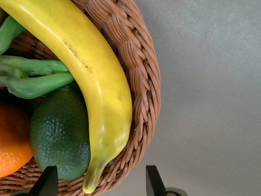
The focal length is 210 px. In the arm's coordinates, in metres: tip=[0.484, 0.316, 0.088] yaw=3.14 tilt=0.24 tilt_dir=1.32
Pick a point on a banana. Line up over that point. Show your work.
Banana: pixel (70, 56)
Where the gripper would land: (101, 174)
Offset right in the picture ≈ -0.024 m
Offset up in the picture ≈ 0.085 m
Picture right, in the arm's axes = (cos(yaw), sin(yaw)) = (cos(3.14), sin(3.14)) = (-1.000, 0.002)
Picture up, in the arm's axes = (-sin(yaw), cos(yaw)) = (-0.002, -1.000)
Move = offset right * picture right + offset up * picture up = -0.024 * (-1.000, 0.002) + 0.085 * (-0.002, -1.000) = (0.024, -0.085) m
Goal = tip + move = (0.484, 0.316) + (0.024, -0.085) = (0.508, 0.231) m
Length of the move = sqrt(0.024^2 + (-0.085)^2) = 0.088 m
Lined up before moving (within 0.02 m)? 0.088 >= 0.02, so no
